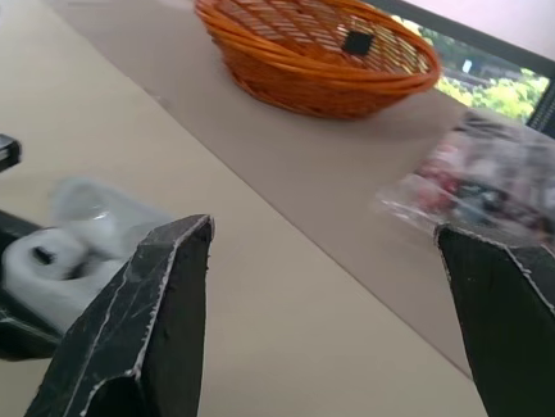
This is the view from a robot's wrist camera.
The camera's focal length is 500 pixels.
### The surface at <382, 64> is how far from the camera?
Somewhere near 56.7 cm.

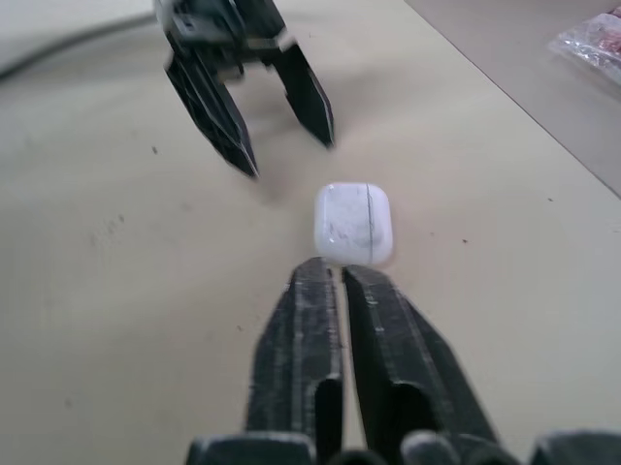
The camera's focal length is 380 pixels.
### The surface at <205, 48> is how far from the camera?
Somewhere near 20.4 cm.

